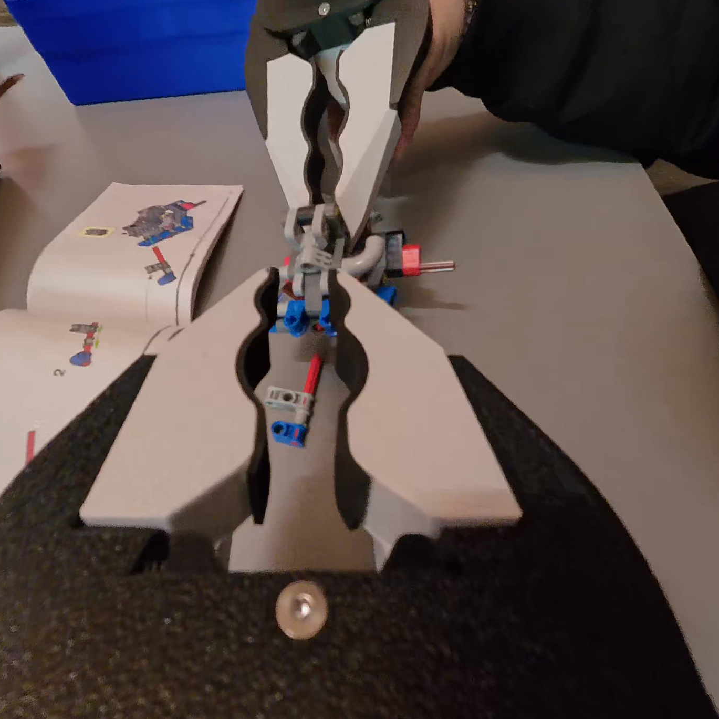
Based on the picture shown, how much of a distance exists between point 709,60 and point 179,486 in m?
0.341

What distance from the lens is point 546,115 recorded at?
0.892 ft

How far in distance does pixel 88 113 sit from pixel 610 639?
0.497 meters

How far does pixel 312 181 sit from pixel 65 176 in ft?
0.834

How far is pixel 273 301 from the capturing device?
12.8 centimetres

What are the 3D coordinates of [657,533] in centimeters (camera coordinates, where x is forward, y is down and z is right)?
(18.4, 6.4, 11.0)

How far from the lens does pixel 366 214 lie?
7.25 inches

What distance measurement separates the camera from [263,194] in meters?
0.292

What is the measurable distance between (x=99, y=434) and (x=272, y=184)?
26.9cm

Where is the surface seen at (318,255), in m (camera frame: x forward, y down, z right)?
(0.164, -0.042, -0.018)

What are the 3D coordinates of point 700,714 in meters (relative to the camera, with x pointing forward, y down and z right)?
(0.054, 0.037, 0.035)

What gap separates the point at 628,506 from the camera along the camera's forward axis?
0.619 feet

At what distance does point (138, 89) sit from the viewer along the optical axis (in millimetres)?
359

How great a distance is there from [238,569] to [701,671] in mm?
157

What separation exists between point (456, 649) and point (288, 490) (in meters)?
0.142

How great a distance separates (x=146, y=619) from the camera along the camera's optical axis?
49 mm

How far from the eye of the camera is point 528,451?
0.265 ft

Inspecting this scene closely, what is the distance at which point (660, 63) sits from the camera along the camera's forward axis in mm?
246
